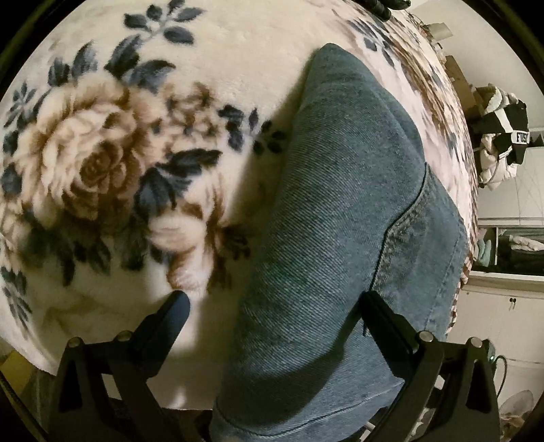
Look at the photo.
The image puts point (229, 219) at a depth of 11.3 cm.
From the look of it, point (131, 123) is 8.4 cm from the camera.
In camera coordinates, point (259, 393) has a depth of 8.1 cm.
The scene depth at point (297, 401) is 8.6 cm.
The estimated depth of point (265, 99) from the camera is 10.9 cm.
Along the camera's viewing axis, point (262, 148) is 11.7 cm out.
